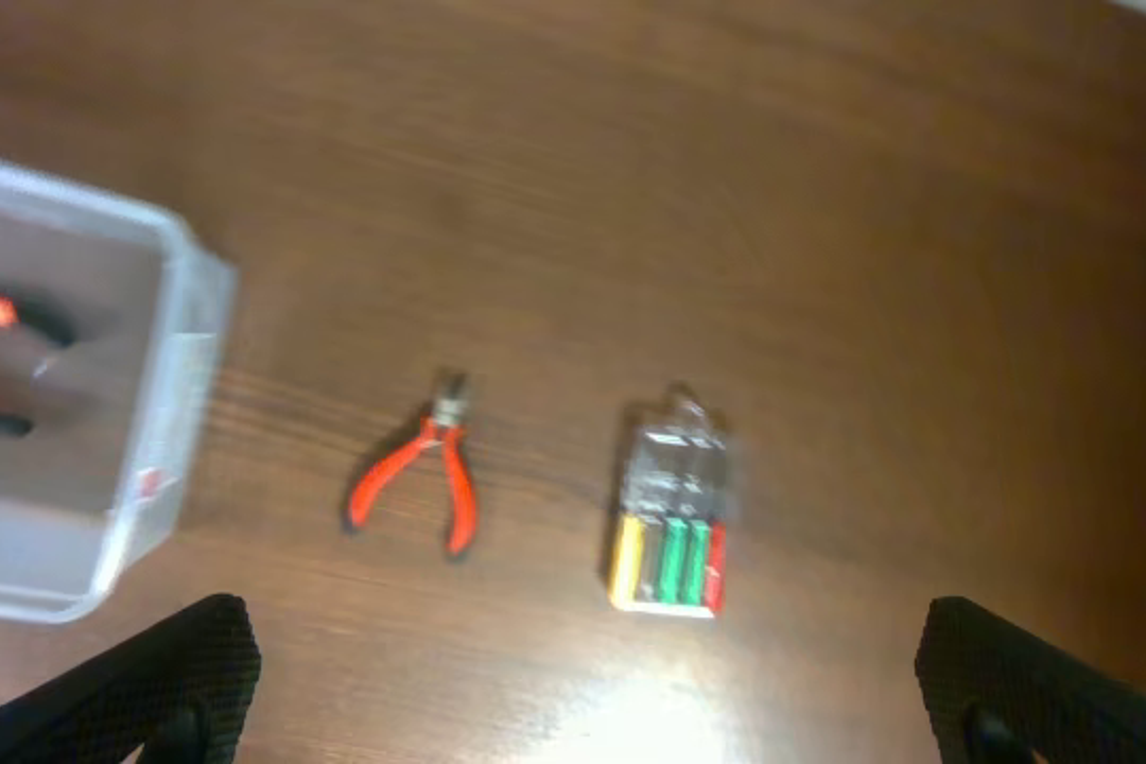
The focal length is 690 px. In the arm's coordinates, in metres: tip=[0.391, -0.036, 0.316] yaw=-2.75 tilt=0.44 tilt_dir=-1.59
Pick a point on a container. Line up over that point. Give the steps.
Container: pixel (45, 508)
Going straight down, the gripper lands at: (485, 424)
Gap right in the image ≈ -0.242 m
Gap up in the image ≈ -0.045 m
Image right, in the arm's axes = (cos(yaw), sin(yaw)) = (cos(-2.75), sin(-2.75)) = (-0.924, -0.382)
Image up, in the arm's axes = (-sin(yaw), cos(yaw)) = (0.382, -0.924)
Move = gap right * image right + gap up * image up = -0.242 * (-0.924, -0.382) + (-0.045) * (0.382, -0.924) = (0.206, 0.134) m
Target = tip + move = (0.391, -0.036) + (0.206, 0.134) = (0.597, 0.098) m
Length of the move = sqrt(0.206^2 + 0.134^2) = 0.246 m
Lined up before the move (within 0.02 m)? 0.246 >= 0.02, so no
